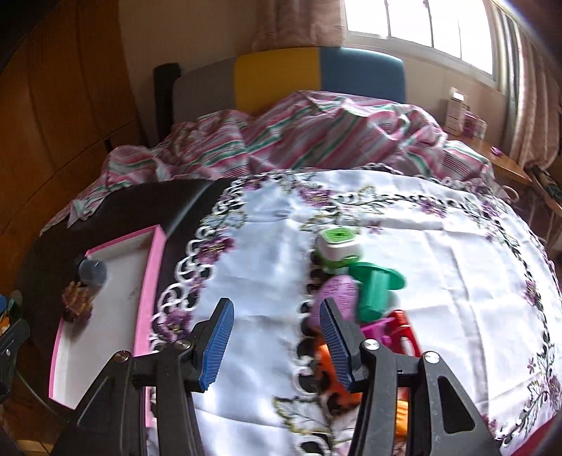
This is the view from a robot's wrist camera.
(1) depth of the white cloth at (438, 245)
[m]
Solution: 0.275 metres
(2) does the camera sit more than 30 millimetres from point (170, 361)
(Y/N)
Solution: Y
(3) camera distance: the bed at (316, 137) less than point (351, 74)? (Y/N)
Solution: Y
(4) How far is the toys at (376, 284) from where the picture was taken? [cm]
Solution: 21.4 centimetres
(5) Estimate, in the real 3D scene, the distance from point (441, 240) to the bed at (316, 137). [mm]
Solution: 434 millimetres
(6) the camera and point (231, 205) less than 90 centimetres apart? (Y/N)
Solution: Y
